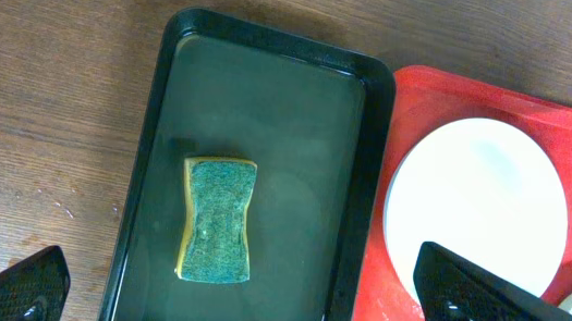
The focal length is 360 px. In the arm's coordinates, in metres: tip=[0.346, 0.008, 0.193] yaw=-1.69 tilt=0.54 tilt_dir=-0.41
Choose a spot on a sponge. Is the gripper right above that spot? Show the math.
Sponge: pixel (219, 176)
Spot straight below the gripper: (202, 197)
Error right in the image ≈ 0.013 m
Error up in the image ≈ 0.016 m
Image right, in the arm's axes = (cos(yaw), sin(yaw)) = (cos(-1.69), sin(-1.69)) = (-0.119, -0.993)
Image up, in the arm's axes = (-sin(yaw), cos(yaw)) = (0.993, -0.119)
Move = error right · image right + error up · image up = 0.013 · (-0.119, -0.993) + 0.016 · (0.993, -0.119) = (0.014, -0.015) m
Goal = tip + move = (0.346, 0.008) + (0.014, -0.015) = (0.360, -0.007) m
Distance to move = √(0.014² + (-0.015)²) = 0.021 m
Lined up (within 0.02 m)? 0.021 ≥ 0.02, so no
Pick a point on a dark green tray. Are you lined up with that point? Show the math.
Dark green tray: pixel (268, 98)
Spot straight below the gripper: (202, 197)
Error right in the image ≈ 0.057 m
Error up in the image ≈ 0.082 m
Image right, in the arm's axes = (cos(yaw), sin(yaw)) = (cos(-1.69), sin(-1.69)) = (-0.119, -0.993)
Image up, in the arm's axes = (-sin(yaw), cos(yaw)) = (0.993, -0.119)
Move = error right · image right + error up · image up = 0.057 · (-0.119, -0.993) + 0.082 · (0.993, -0.119) = (0.075, -0.066) m
Goal = tip + move = (0.346, 0.008) + (0.075, -0.066) = (0.421, -0.058) m
Distance to move = √(0.075² + (-0.066)²) = 0.100 m
Lined up (within 0.02 m)? 0.100 ≥ 0.02, so no
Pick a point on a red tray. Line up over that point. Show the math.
Red tray: pixel (440, 98)
Spot straight below the gripper: (202, 197)
Error right in the image ≈ 0.228 m
Error up in the image ≈ 0.091 m
Image right, in the arm's axes = (cos(yaw), sin(yaw)) = (cos(-1.69), sin(-1.69)) = (-0.119, -0.993)
Image up, in the arm's axes = (-sin(yaw), cos(yaw)) = (0.993, -0.119)
Move = error right · image right + error up · image up = 0.228 · (-0.119, -0.993) + 0.091 · (0.993, -0.119) = (0.063, -0.237) m
Goal = tip + move = (0.346, 0.008) + (0.063, -0.237) = (0.409, -0.229) m
Distance to move = √(0.063² + (-0.237)²) = 0.245 m
Lined up before moving (within 0.02 m)? 0.245 ≥ 0.02, so no
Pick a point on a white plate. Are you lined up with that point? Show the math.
White plate: pixel (476, 196)
Spot straight below the gripper: (202, 197)
Error right in the image ≈ 0.266 m
Error up in the image ≈ -0.003 m
Image right, in the arm's axes = (cos(yaw), sin(yaw)) = (cos(-1.69), sin(-1.69)) = (-0.119, -0.993)
Image up, in the arm's axes = (-sin(yaw), cos(yaw)) = (0.993, -0.119)
Move = error right · image right + error up · image up = 0.266 · (-0.119, -0.993) + (-0.003) · (0.993, -0.119) = (-0.035, -0.264) m
Goal = tip + move = (0.346, 0.008) + (-0.035, -0.264) = (0.311, -0.256) m
Distance to move = √((-0.035)² + (-0.264)²) = 0.266 m
Lined up (within 0.02 m)? 0.266 ≥ 0.02, so no
